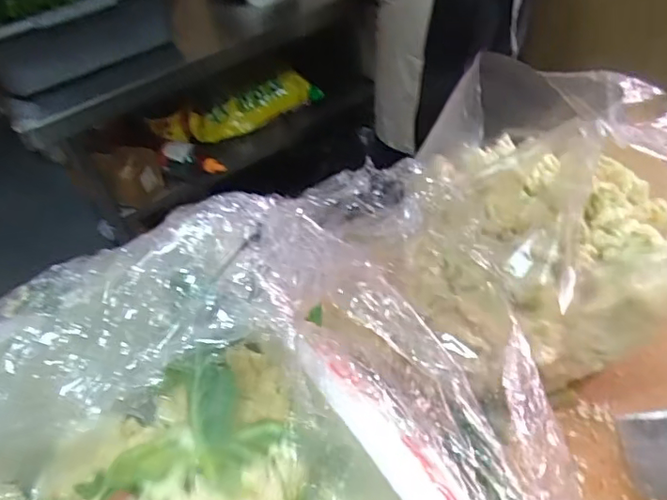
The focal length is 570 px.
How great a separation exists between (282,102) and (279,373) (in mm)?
992

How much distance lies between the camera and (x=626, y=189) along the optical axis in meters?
0.635

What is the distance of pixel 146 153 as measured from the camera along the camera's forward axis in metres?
1.244

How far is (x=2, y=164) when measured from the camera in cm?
155.9

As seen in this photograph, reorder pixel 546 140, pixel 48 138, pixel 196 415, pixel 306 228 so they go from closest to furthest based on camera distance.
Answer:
pixel 196 415
pixel 306 228
pixel 546 140
pixel 48 138

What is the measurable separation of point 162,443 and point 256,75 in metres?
1.096

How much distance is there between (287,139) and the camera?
1498 millimetres

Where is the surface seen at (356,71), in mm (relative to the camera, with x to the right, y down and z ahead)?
(59, -459, 1460)

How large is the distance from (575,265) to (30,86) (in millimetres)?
919

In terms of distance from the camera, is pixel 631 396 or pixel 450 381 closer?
pixel 450 381

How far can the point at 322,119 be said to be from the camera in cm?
152.2

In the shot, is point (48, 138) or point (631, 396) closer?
point (631, 396)

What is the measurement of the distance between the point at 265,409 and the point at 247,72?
1016mm

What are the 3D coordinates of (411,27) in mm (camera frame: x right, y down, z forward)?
(141, -405, 1032)

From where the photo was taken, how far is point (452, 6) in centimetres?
100.7

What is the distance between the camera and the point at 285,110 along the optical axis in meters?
1.402

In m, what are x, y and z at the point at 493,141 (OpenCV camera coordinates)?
(0.198, -0.134, 0.700)

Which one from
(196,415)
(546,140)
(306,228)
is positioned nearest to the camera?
(196,415)

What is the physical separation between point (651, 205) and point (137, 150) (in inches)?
38.64

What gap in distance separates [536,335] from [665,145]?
0.214 m

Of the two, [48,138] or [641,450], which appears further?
[48,138]

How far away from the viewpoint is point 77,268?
48.0 centimetres

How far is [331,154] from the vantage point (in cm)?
163.1
